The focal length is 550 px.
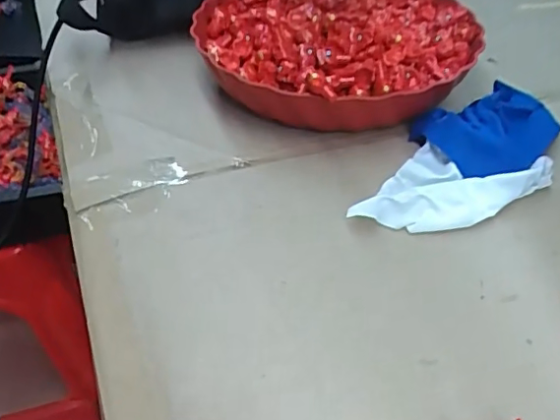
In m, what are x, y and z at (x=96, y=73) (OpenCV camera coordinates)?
(-0.165, -0.123, 0.510)

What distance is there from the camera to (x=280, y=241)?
0.352 metres

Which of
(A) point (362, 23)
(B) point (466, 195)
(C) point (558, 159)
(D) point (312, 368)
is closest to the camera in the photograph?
(D) point (312, 368)

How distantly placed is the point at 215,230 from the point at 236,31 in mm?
200

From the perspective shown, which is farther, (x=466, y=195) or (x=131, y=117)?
(x=131, y=117)

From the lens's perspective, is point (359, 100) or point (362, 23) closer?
point (359, 100)

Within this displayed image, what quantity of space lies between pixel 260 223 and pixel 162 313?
0.087m

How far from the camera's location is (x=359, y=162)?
41.0 cm

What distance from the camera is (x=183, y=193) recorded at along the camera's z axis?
15.49 inches

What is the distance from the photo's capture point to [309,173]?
0.402 m

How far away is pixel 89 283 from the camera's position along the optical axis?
34.6 cm

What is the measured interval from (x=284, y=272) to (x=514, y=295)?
13.8cm

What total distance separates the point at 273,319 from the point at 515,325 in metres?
0.140

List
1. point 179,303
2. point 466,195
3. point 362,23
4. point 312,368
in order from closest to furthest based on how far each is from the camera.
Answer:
point 312,368
point 179,303
point 466,195
point 362,23

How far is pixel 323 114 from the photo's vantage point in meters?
0.410

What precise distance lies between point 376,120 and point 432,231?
0.112m

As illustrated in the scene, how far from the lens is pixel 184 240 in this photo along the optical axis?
364 millimetres

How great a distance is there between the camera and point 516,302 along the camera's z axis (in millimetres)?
324

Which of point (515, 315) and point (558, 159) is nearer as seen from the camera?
point (515, 315)

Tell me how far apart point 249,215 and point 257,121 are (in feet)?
0.364

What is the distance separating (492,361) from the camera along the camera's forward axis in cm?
29.8

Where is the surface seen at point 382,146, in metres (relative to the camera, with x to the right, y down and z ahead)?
(0.079, -0.049, 0.430)

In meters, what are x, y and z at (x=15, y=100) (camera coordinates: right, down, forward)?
(-0.378, -0.155, 0.805)
